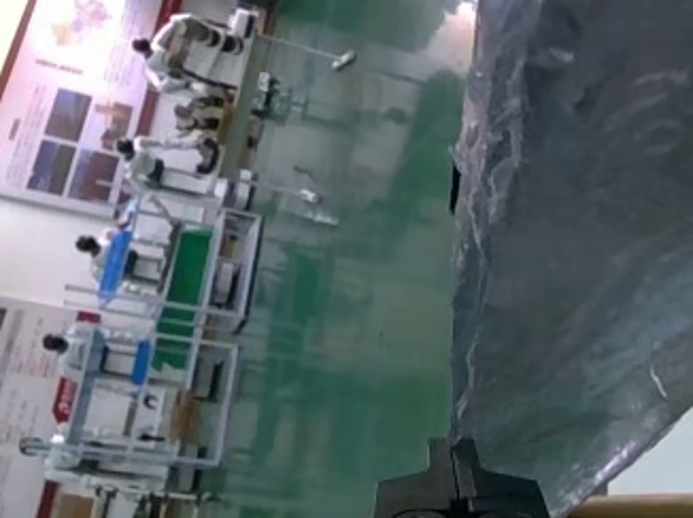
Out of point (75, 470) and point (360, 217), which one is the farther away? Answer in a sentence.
Point (75, 470), it's more distant.
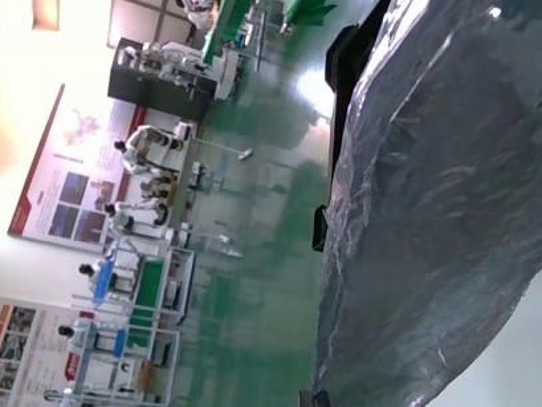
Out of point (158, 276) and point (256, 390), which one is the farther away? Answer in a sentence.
Point (158, 276), it's more distant.
